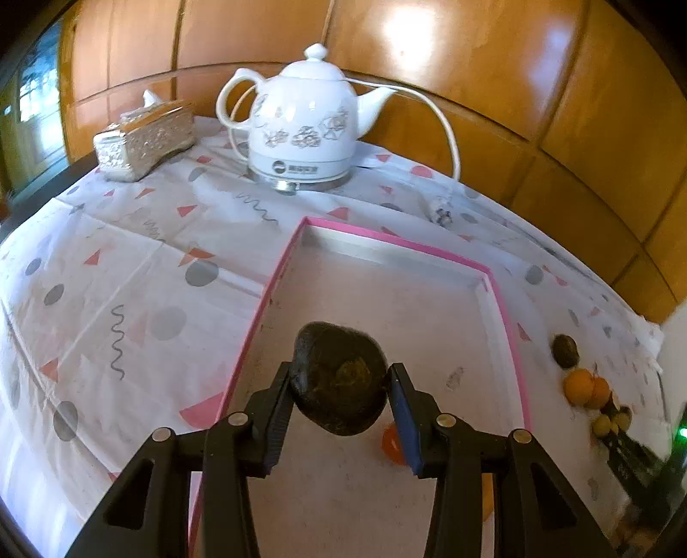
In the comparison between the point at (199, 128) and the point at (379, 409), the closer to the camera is the point at (379, 409).
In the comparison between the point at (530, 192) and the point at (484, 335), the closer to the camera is the point at (484, 335).
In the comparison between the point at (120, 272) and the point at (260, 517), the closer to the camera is the point at (260, 517).
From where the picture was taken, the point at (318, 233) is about 232 mm away.
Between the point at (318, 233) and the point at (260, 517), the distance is 220 mm.
